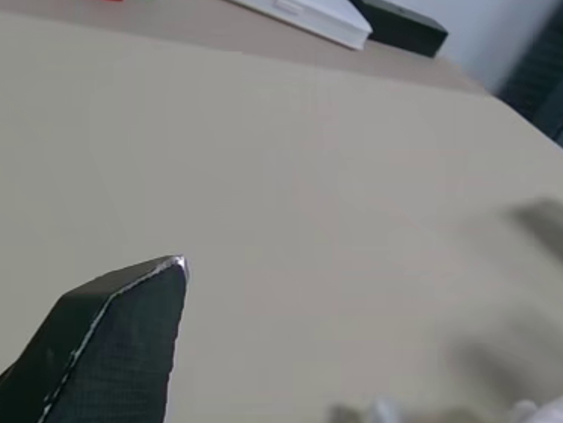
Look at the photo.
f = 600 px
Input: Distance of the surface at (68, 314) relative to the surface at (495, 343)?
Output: 25.3 cm
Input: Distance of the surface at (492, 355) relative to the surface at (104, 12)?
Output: 33.1 cm
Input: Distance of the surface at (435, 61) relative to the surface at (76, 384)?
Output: 78.6 cm
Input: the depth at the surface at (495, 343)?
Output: 28.4 cm
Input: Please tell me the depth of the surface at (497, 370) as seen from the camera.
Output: 26.5 cm
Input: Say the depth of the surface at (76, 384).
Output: 6.6 cm
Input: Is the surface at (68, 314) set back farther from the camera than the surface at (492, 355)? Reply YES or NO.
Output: NO
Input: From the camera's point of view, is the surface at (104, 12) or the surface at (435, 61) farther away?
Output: the surface at (435, 61)
